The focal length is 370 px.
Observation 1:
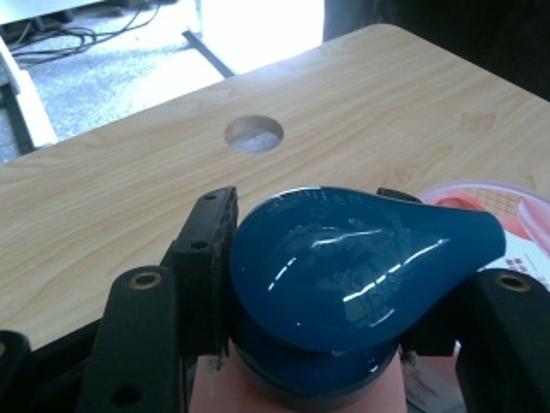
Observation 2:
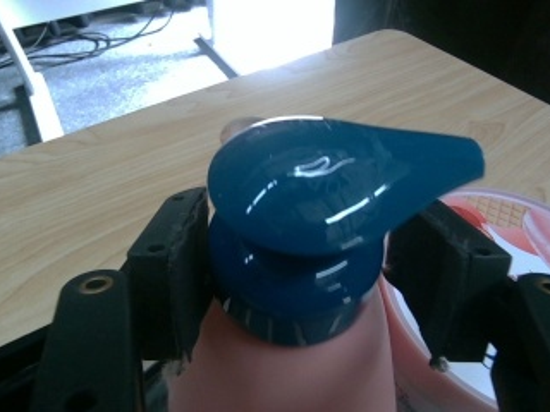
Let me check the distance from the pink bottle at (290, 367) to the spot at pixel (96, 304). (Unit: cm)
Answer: I'd say 3.7 centimetres.
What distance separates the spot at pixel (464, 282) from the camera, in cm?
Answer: Roughly 7.2 centimetres from the viewpoint.
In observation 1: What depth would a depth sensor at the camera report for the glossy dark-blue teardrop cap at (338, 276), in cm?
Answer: I'd say 6.9 centimetres.
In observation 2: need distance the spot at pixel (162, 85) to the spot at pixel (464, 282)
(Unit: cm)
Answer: That's roughly 153.6 centimetres.
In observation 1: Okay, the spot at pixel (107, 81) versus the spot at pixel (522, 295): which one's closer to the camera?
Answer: The spot at pixel (522, 295).
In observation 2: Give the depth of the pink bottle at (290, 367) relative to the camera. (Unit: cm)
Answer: It's about 7.2 centimetres away.
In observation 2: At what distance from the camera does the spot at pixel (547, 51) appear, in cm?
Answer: Close to 104.1 centimetres.
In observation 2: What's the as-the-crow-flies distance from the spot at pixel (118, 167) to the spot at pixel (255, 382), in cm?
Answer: About 24.5 centimetres.
